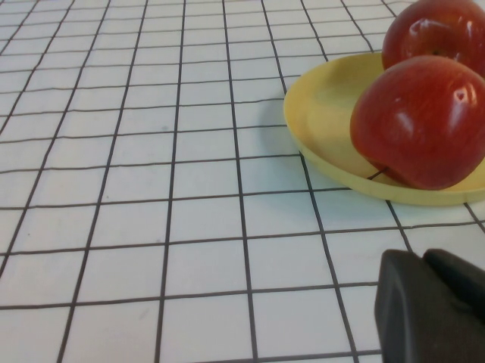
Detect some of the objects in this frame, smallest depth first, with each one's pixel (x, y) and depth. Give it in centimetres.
1. red apple: [420, 122], 24.7 cm
2. red apple: [455, 29], 31.3 cm
3. yellow plate: [318, 107], 36.9 cm

